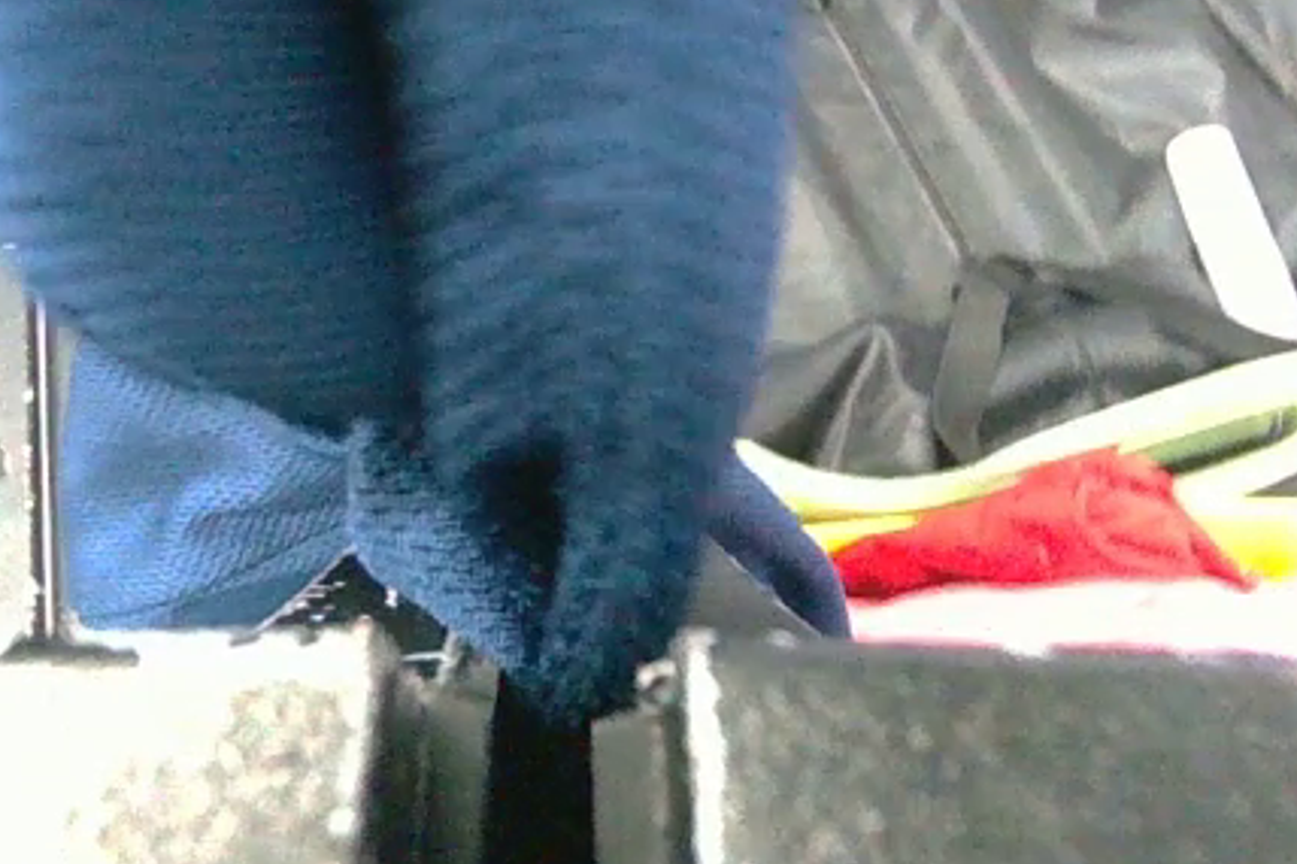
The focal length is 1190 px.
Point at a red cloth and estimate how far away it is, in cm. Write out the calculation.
Location: (1095, 516)
Edges: (1040, 467), (1044, 582)
Size in the image = √((1044 − 1040)² + (582 − 467)²) = 115 px
Actual size ≈ 3.5 cm
Depth = focal length × actual size ÷ size in the image = 1190 × 3.5 ÷ 115 = 36.2 cm
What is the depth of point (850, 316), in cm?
52.6
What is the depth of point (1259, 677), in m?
0.033
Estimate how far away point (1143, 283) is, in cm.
53.0
